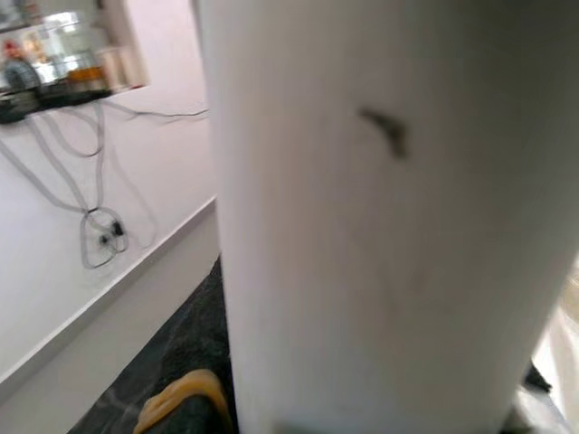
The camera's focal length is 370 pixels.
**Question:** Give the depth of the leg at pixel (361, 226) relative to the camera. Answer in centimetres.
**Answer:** 5 centimetres

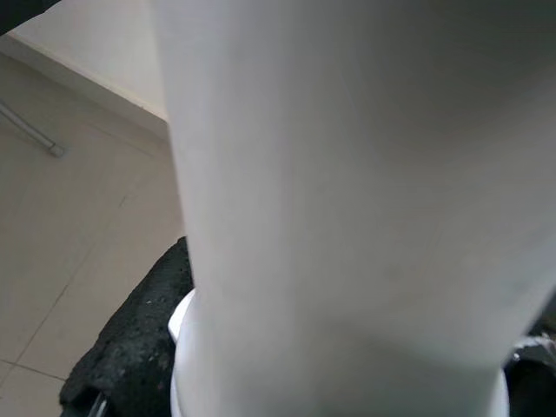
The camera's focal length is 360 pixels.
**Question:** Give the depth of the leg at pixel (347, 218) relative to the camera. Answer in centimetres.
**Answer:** 4 centimetres

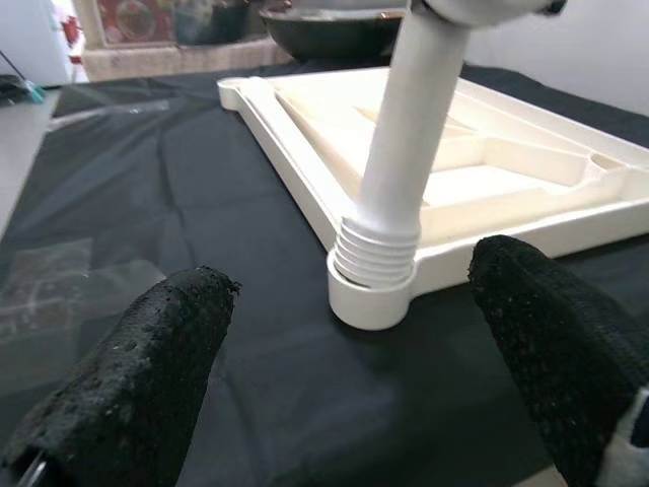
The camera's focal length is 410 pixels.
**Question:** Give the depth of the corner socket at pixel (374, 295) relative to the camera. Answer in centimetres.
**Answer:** 24 centimetres

